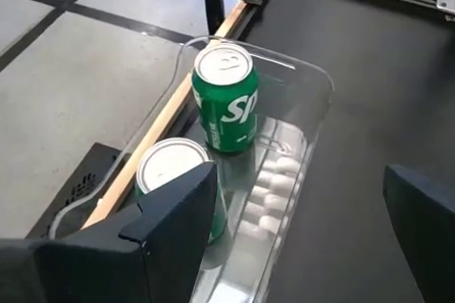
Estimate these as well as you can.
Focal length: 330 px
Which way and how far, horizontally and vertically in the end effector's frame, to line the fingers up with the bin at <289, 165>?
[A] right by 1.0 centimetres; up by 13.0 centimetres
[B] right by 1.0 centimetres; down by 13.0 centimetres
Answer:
[B]
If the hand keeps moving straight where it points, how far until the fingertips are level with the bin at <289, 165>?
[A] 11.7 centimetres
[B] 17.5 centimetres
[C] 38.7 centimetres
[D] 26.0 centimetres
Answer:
[D]
